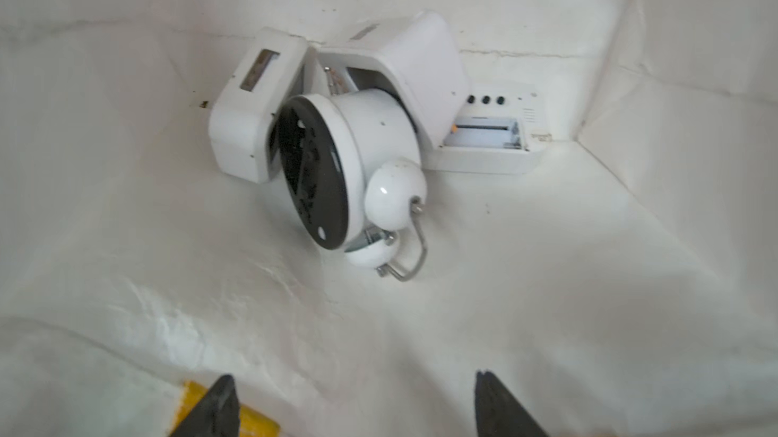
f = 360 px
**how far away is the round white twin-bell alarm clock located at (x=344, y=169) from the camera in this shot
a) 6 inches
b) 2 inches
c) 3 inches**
a

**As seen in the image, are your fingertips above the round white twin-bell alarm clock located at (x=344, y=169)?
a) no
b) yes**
a

